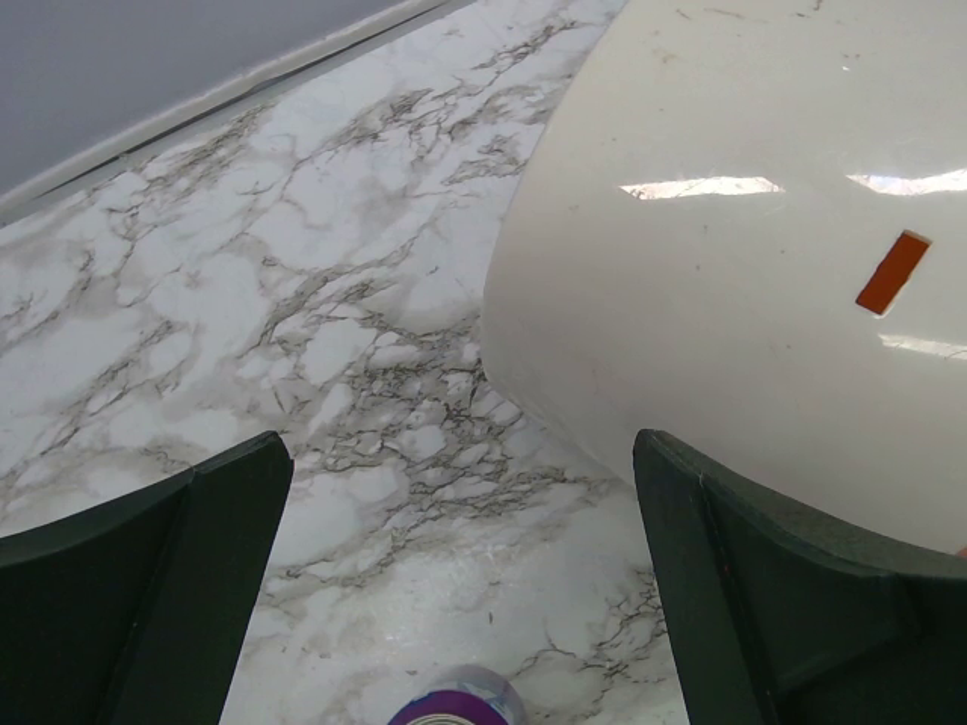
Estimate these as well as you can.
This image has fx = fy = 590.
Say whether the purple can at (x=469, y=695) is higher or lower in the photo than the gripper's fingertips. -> lower
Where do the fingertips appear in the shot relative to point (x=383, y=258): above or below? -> below
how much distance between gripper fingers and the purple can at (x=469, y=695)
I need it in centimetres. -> 16
